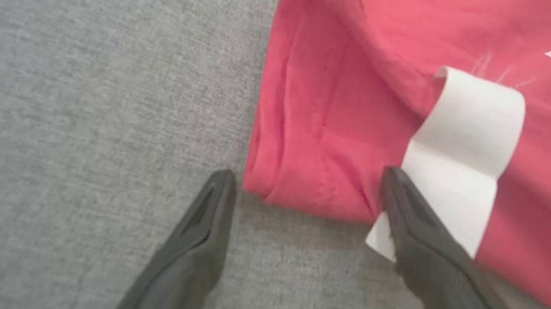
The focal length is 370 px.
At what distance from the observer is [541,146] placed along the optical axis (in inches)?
4.08

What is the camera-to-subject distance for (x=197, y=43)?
115 millimetres

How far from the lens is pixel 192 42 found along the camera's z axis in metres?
0.114

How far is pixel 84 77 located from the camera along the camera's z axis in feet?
0.326

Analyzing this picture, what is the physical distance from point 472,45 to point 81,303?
0.168 metres

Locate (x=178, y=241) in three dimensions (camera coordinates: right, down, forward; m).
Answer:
(-0.020, 0.018, 0.079)

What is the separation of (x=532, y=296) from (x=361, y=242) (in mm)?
69

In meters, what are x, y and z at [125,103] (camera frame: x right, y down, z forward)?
(-0.039, -0.013, 0.100)

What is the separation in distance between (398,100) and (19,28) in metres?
0.105

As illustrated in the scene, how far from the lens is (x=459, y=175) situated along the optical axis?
0.098 metres

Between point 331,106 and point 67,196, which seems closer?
point 67,196

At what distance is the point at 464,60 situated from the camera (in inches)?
5.76

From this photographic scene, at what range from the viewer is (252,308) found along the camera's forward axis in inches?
3.63

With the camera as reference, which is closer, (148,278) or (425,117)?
(148,278)

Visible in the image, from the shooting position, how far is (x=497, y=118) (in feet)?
0.310

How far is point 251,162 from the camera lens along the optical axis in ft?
0.331

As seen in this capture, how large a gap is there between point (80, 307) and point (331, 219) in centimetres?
6.4

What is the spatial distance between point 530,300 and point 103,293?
0.434ft

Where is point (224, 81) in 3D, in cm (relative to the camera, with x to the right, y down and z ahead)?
(-1.5, -2.2, 11.3)

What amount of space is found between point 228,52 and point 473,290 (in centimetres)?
9.2
